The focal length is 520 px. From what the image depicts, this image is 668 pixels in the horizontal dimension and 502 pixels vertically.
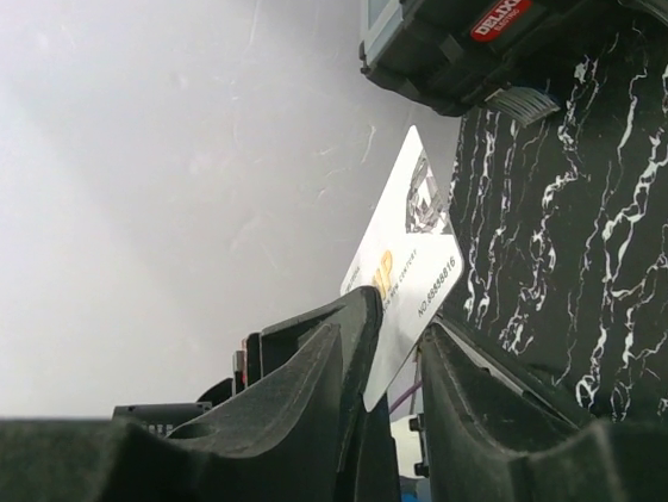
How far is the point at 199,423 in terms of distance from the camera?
80 millimetres

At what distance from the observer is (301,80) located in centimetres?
73.6

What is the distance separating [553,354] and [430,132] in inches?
15.64

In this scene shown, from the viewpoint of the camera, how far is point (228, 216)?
75.9 centimetres

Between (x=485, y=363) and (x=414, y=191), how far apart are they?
616 mm

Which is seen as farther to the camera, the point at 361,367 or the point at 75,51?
the point at 75,51

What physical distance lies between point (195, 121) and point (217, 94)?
0.148ft

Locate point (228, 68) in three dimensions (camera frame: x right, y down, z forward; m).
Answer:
(-0.139, -0.241, 0.709)

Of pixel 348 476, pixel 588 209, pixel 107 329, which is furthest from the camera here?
pixel 107 329

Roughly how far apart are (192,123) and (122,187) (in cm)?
12.6

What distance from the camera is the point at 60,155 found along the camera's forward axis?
686mm

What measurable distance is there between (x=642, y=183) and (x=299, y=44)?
1.572 ft

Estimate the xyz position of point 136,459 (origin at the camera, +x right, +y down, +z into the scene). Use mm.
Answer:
(-13, 14, 35)

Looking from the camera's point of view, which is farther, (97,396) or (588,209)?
(97,396)

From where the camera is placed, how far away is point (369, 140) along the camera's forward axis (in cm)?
78.2

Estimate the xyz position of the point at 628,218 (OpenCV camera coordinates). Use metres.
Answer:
(0.284, -0.031, 0.472)

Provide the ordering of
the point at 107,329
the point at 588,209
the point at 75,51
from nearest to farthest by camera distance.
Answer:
1. the point at 588,209
2. the point at 75,51
3. the point at 107,329

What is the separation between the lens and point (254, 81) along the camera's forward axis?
0.721 metres

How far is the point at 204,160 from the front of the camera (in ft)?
2.399

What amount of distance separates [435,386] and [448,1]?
1.445ft

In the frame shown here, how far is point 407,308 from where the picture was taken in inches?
5.91

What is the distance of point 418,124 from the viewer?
79.5cm

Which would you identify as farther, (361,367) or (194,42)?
(194,42)
